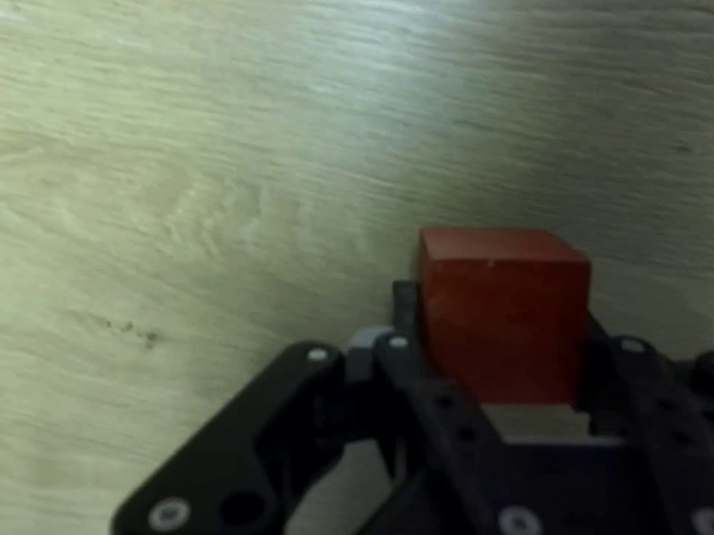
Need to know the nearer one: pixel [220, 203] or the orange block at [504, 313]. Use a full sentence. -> Checking pixel [220, 203] against the orange block at [504, 313], the one with less depth is the orange block at [504, 313].
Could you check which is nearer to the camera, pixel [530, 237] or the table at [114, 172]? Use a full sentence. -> Weighing pixel [530, 237] against the table at [114, 172] for camera distance, the nearer is pixel [530, 237].
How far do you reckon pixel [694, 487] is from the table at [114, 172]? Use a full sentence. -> Going straight from pixel [694, 487] to the table at [114, 172] covers 20.4 centimeters.
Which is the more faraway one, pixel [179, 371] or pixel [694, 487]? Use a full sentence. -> Of the pair pixel [179, 371] and pixel [694, 487], the one farther out is pixel [179, 371].
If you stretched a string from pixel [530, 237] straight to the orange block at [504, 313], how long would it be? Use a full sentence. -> In the real scene, pixel [530, 237] and the orange block at [504, 313] are separated by 4.3 centimeters, point to point.
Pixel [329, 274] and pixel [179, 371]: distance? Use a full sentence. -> As the crow flies, pixel [329, 274] to pixel [179, 371] is 7.4 centimeters.
